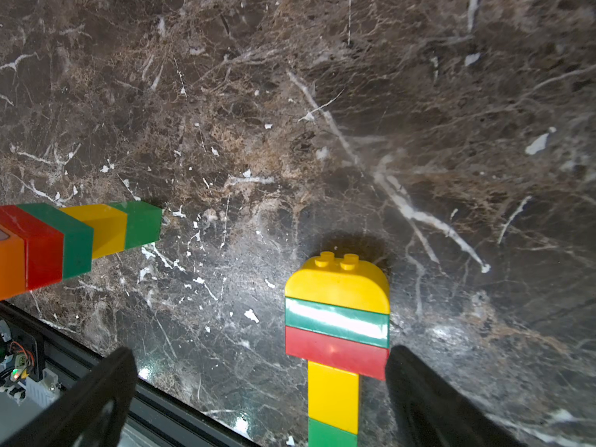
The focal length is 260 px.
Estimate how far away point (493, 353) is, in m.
0.156
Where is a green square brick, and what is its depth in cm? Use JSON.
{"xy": [78, 232], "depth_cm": 17.7}
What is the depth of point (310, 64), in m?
0.184
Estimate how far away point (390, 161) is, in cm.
16.9
